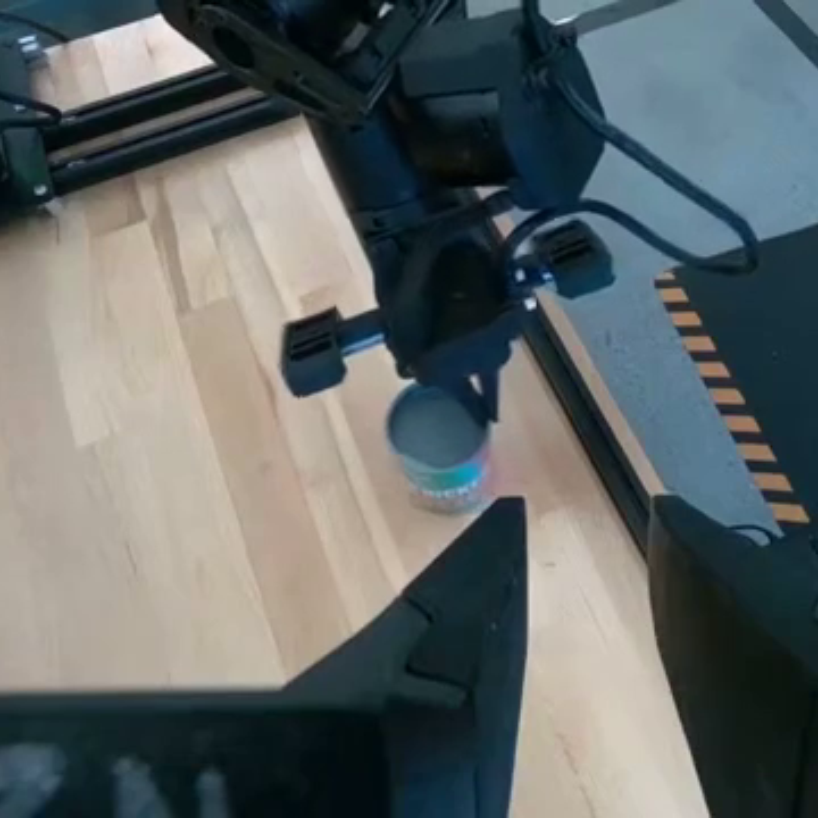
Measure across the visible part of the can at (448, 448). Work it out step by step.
Physical size ≈ 5.8 cm
Endpoints: (391, 448), (489, 448)
Size in pixels = 489 − 391 = 98 px
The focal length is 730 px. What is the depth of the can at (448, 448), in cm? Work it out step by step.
Distance from the camera = focal length × physical size ÷ size in pixels = 730 × 5.8 ÷ 98 = 43.2 cm
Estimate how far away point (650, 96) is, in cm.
180.1
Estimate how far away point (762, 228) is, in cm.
163.2
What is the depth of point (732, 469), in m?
1.40
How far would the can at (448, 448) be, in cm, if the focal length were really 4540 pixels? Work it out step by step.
Distance from the camera = focal length × physical size ÷ size in pixels = 4540 × 5.8 ÷ 98 = 268.7 cm
